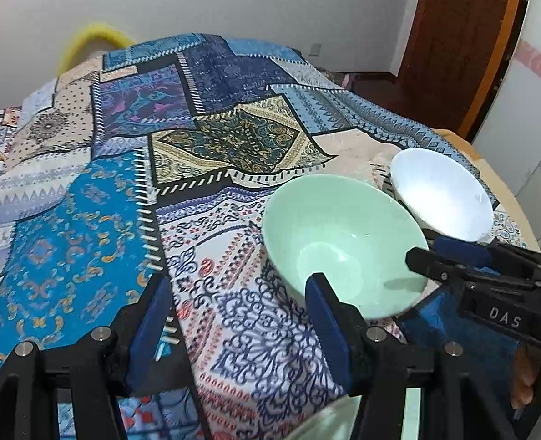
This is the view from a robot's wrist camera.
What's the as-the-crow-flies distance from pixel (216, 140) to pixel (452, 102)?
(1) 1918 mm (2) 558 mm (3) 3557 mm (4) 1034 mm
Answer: (1) 1918 mm
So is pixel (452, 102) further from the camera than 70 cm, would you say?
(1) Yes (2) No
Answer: (1) Yes
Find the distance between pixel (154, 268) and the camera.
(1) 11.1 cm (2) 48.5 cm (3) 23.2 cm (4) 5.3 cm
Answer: (3) 23.2 cm
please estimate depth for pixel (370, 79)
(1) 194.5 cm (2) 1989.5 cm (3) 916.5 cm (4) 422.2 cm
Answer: (1) 194.5 cm
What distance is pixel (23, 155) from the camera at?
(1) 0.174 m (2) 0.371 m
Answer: (2) 0.371 m
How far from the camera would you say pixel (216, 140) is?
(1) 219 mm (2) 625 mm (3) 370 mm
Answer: (3) 370 mm
